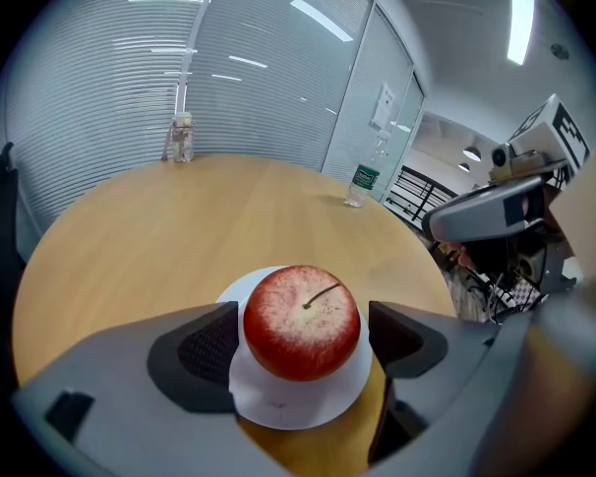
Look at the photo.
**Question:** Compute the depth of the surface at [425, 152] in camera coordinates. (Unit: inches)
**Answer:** about 115.3 in

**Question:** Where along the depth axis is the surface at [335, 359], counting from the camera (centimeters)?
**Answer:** about 7.5 cm

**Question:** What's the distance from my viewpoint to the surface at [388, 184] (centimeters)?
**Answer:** about 252.5 cm

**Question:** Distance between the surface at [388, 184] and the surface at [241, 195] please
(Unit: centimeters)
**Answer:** about 308.3 cm

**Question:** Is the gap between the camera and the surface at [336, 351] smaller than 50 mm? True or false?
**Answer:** false

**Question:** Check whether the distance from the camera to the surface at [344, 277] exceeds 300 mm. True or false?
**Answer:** false

